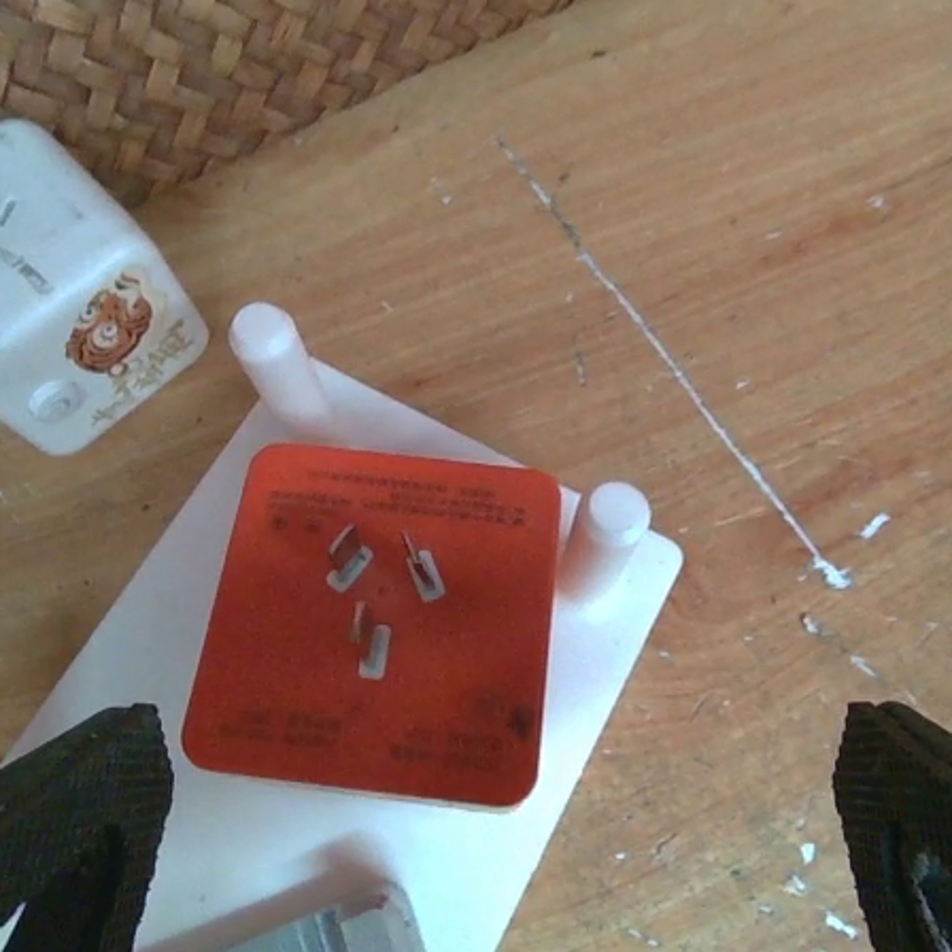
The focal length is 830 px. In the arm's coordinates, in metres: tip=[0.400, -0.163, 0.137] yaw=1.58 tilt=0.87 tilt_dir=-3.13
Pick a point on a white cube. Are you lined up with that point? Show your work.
White cube: pixel (20, 277)
Where the gripper would land if lowered straight down: (504, 768)
Offset right in the picture ≈ -0.112 m
Offset up in the picture ≈ 0.107 m
Picture right, in the arm's axes = (cos(yaw), sin(yaw)) = (cos(1.58), sin(1.58)) = (-0.009, 1.000)
Picture up, in the arm's axes = (-sin(yaw), cos(yaw)) = (-1.000, -0.009)
Move = offset right × picture right + offset up × picture up = -0.112 × (-0.009, 1.000) + 0.107 × (-1.000, -0.009) = (-0.106, -0.113) m
New position = tip + move = (0.400, -0.163) + (-0.106, -0.113) = (0.294, -0.276) m
Distance to move = √((-0.106)² + (-0.113)²) = 0.155 m
Lined up (within 0.02 m)? 0.155 ≥ 0.02, so no
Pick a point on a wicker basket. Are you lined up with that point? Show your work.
Wicker basket: pixel (162, 49)
Where the gripper would land if lowered straight down: (504, 768)
Offset right in the picture ≈ -0.091 m
Offset up in the picture ≈ 0.181 m
Picture right, in the arm's axes = (cos(yaw), sin(yaw)) = (cos(1.58), sin(1.58)) = (-0.009, 1.000)
Picture up, in the arm's axes = (-sin(yaw), cos(yaw)) = (-1.000, -0.009)
Move = offset right × picture right + offset up × picture up = -0.091 × (-0.009, 1.000) + 0.181 × (-1.000, -0.009) = (-0.180, -0.093) m
New position = tip + move = (0.400, -0.163) + (-0.180, -0.093) = (0.220, -0.256) m
Distance to move = √((-0.180)² + (-0.093)²) = 0.203 m
Lined up (within 0.02 m)? 0.203 ≥ 0.02, so no
